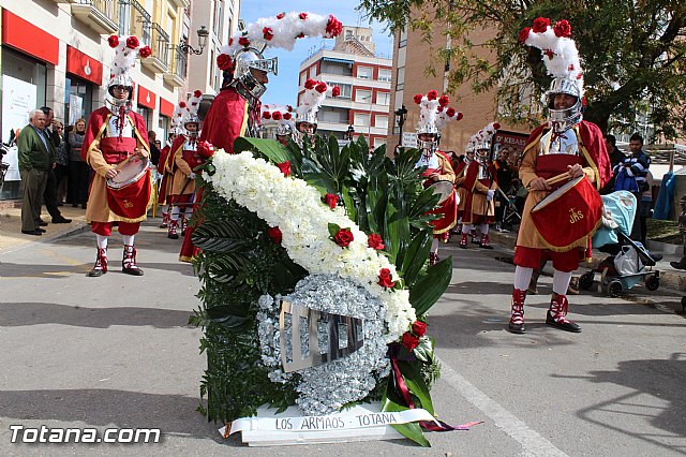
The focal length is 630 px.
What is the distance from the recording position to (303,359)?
3404 millimetres

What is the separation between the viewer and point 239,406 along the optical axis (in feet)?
11.4

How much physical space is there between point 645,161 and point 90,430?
10279mm

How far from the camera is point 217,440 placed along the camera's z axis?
11.1 feet

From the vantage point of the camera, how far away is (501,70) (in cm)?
1620

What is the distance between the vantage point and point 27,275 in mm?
7613

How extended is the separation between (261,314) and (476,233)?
1389 centimetres

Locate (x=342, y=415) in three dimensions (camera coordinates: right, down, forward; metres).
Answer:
(0.00, 1.04, 3.50)

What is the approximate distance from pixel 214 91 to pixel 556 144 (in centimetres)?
3859

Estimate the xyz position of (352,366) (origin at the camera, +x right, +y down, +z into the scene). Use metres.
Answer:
(0.05, 0.76, 3.48)

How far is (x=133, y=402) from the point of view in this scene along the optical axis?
151 inches

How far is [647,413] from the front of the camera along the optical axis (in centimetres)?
416

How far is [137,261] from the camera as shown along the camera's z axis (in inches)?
362

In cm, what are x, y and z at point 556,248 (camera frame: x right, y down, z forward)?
(205, 19, 602)

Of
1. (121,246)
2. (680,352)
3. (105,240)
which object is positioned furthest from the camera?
(121,246)

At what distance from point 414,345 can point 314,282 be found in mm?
674

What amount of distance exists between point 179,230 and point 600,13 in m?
9.28

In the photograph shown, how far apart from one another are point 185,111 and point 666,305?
29.4ft

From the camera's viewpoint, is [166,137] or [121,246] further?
[166,137]

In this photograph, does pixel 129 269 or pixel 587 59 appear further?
pixel 587 59

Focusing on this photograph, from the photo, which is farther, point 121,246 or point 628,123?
point 628,123

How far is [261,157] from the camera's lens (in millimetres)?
3568

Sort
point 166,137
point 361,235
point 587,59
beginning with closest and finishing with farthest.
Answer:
1. point 361,235
2. point 587,59
3. point 166,137
